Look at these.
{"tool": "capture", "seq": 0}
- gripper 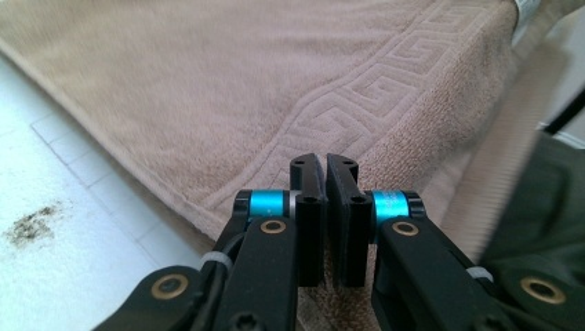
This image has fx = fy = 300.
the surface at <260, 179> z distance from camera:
16 centimetres
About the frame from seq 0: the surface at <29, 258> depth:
14 centimetres
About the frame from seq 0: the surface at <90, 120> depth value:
18 centimetres
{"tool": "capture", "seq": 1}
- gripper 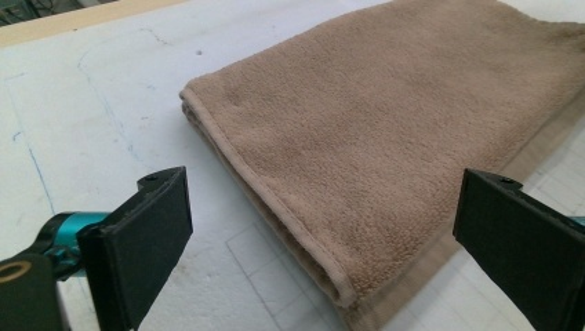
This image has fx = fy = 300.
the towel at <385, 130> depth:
20 centimetres
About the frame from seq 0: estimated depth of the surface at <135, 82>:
20 centimetres
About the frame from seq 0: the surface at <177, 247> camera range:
15 centimetres
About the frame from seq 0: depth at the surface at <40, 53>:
21 centimetres
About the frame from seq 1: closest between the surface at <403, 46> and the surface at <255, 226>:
The surface at <255, 226>
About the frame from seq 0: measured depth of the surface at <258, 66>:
22 centimetres
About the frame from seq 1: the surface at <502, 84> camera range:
24 centimetres
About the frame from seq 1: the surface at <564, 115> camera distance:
26 centimetres
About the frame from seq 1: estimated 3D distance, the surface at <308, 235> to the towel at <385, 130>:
9 centimetres
